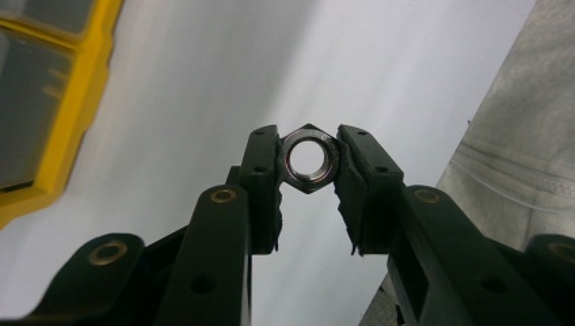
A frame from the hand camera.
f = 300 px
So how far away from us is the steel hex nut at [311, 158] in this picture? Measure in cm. ~26.2 cm
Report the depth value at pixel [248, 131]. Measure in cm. ~26.0 cm
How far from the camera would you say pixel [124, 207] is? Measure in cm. ~27.1 cm
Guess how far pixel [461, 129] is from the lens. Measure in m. ~0.255 m
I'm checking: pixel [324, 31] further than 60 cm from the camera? No
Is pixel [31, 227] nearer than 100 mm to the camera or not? No
